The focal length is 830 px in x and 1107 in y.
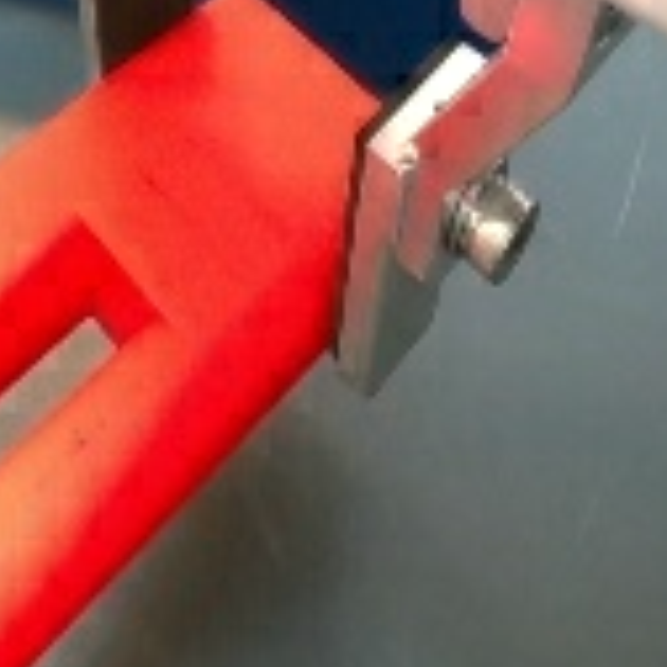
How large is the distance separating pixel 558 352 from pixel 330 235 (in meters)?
0.083

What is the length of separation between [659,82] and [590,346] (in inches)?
3.15

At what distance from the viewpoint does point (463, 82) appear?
4.44 inches

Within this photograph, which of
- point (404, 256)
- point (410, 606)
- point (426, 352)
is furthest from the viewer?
point (426, 352)

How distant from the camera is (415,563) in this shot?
17.0 centimetres

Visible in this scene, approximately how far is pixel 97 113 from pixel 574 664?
4.67 inches

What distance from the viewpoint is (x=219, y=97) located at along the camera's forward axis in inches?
5.80

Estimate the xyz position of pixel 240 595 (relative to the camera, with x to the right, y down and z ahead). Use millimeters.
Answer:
(-18, 39, 162)

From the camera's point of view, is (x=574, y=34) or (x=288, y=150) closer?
(x=574, y=34)

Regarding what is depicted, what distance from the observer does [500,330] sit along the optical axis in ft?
0.659

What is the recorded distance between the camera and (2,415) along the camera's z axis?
0.172 m

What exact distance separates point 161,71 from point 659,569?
0.124 meters

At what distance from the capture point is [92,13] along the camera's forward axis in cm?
14.4

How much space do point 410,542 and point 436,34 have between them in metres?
0.102

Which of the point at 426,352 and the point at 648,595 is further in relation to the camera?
the point at 426,352

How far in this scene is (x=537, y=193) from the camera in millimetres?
224

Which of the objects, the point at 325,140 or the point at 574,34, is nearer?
the point at 574,34

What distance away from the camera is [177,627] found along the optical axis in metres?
0.157

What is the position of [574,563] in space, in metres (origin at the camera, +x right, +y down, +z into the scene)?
(0.048, 0.035, 0.175)

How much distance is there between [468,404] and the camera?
0.190 meters

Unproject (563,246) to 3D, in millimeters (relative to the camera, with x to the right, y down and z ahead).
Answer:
(56, -16, 216)

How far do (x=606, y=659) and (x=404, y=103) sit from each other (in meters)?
0.098

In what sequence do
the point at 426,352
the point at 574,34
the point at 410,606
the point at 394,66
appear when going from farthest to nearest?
the point at 394,66 → the point at 426,352 → the point at 410,606 → the point at 574,34
